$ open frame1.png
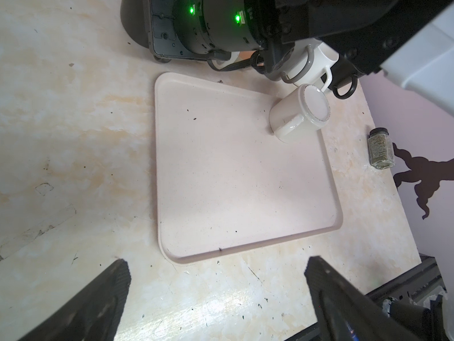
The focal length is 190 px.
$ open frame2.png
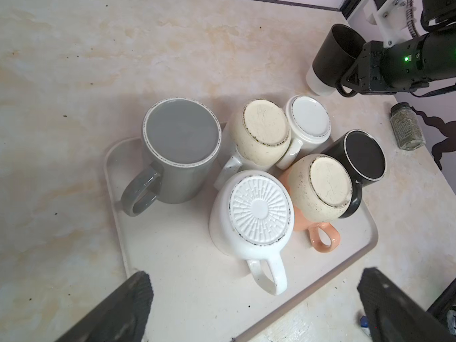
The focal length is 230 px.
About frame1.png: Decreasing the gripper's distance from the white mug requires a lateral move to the right.
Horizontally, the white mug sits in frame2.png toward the right.
